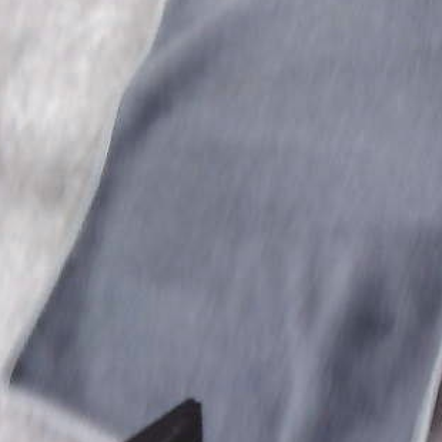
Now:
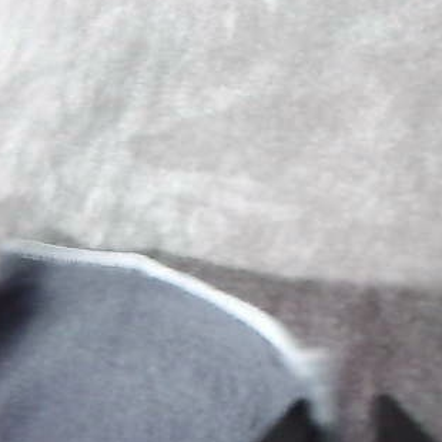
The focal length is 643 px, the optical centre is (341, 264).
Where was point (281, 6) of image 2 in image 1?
out of view
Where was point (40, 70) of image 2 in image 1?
out of view
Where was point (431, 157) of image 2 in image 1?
out of view
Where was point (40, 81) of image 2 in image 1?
out of view
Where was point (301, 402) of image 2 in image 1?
on the gripper
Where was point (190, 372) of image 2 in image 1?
out of view
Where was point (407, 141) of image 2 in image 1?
out of view
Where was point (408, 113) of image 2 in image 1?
out of view
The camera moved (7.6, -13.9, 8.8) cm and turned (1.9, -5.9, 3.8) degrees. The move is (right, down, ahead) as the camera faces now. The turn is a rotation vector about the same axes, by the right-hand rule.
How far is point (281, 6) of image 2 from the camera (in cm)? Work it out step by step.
Match in image 1: out of view, so can't triangulate
Depth ~ 21.3 cm
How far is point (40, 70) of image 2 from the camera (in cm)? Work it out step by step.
Match in image 1: out of view, so can't triangulate
Depth ~ 33.9 cm
